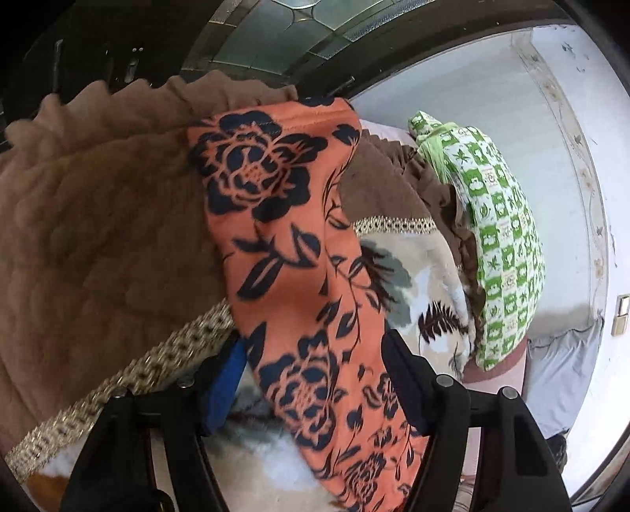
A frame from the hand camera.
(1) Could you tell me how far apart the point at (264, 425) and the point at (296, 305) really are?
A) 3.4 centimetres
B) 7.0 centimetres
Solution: B) 7.0 centimetres
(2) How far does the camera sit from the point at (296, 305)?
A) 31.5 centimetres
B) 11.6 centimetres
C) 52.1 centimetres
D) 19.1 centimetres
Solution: B) 11.6 centimetres
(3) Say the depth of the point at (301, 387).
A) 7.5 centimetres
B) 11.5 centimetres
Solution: B) 11.5 centimetres
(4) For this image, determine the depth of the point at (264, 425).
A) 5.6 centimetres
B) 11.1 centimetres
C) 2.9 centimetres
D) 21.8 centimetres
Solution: B) 11.1 centimetres
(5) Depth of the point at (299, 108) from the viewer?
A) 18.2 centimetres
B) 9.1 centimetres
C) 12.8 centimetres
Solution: C) 12.8 centimetres
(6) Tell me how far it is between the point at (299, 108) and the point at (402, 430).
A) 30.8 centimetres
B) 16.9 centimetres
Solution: A) 30.8 centimetres
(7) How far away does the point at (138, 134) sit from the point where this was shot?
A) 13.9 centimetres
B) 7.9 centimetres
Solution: B) 7.9 centimetres
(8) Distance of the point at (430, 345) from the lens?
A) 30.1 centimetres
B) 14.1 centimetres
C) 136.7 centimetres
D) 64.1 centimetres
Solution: A) 30.1 centimetres
